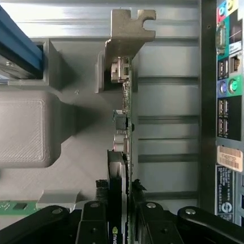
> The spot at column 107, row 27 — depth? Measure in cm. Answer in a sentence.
In this image, the depth of the spot at column 107, row 27 is roughly 22 centimetres.
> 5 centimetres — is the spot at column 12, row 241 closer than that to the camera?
No.
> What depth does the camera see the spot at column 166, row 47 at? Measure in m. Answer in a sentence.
Measured from the camera, the spot at column 166, row 47 is 0.23 metres away.
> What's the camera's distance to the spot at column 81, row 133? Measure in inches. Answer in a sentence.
The distance from the camera to the spot at column 81, row 133 is 9 inches.
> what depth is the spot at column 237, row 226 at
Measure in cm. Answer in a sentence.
The z-distance from the camera to the spot at column 237, row 226 is 9 centimetres.
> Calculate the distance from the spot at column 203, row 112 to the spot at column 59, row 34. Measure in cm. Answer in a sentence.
Between the spot at column 203, row 112 and the spot at column 59, row 34, the distance is 16 centimetres.
